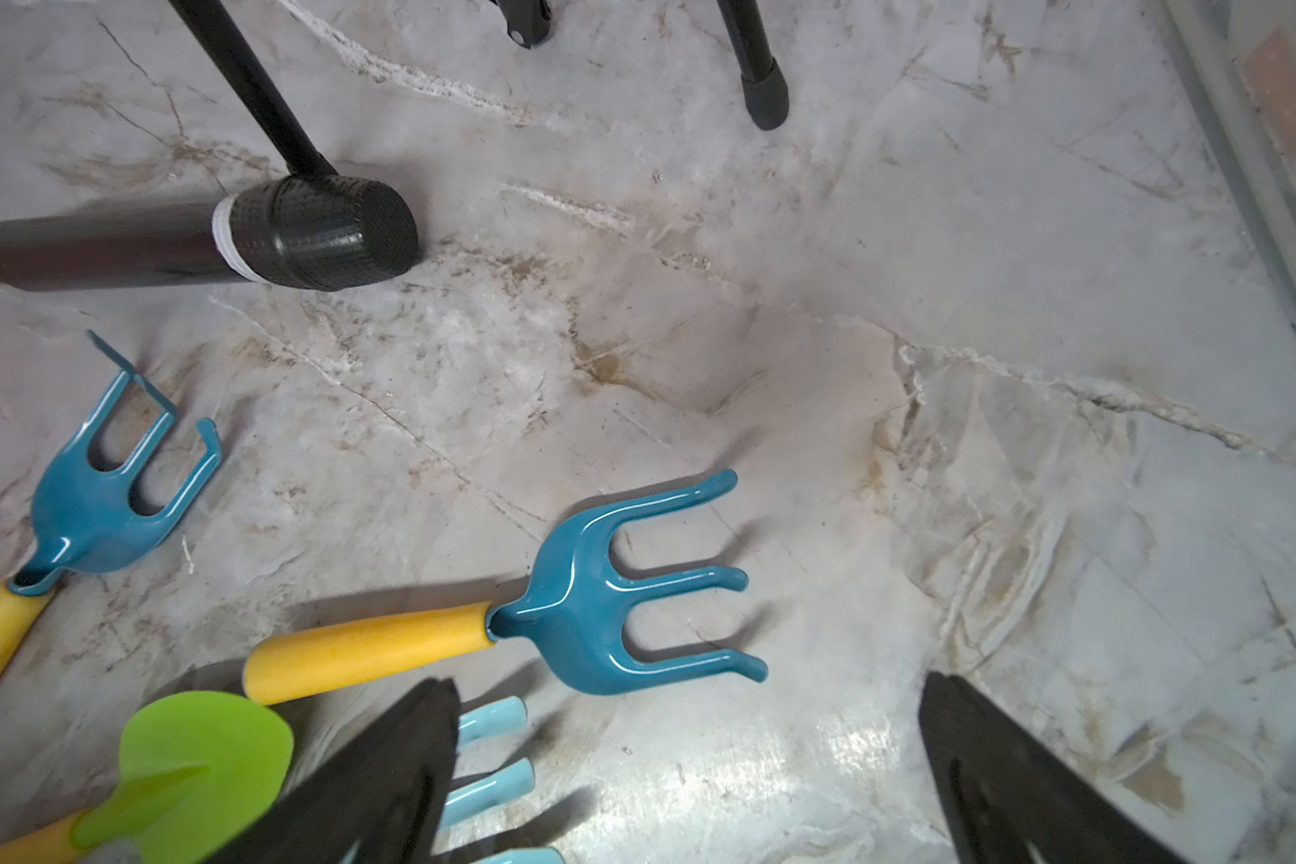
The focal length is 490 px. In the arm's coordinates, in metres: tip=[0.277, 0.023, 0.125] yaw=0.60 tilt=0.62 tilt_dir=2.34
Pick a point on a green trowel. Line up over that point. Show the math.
Green trowel: at (208, 746)
Spot straight below the gripper: (728, 593)
Gap right in the image ~ -0.232 m
Gap up in the image ~ -0.069 m
Image right, in the arm's axes = (cos(yaw), sin(yaw)) = (cos(0.60), sin(0.60)) = (0.825, 0.565)
Image up, in the arm's axes = (-sin(yaw), cos(yaw)) = (-0.565, 0.825)
Move = gap right * image right + gap up * image up = -0.232 * (0.825, 0.565) + (-0.069) * (-0.565, 0.825) = (-0.152, -0.188) m
Goal = tip + move = (0.277, 0.023) + (-0.152, -0.188) = (0.125, -0.165) m
Length of the move = sqrt((-0.152)**2 + (-0.188)**2) = 0.242 m
Lined up before the move (within 0.02 m)? 0.242 >= 0.02, so no
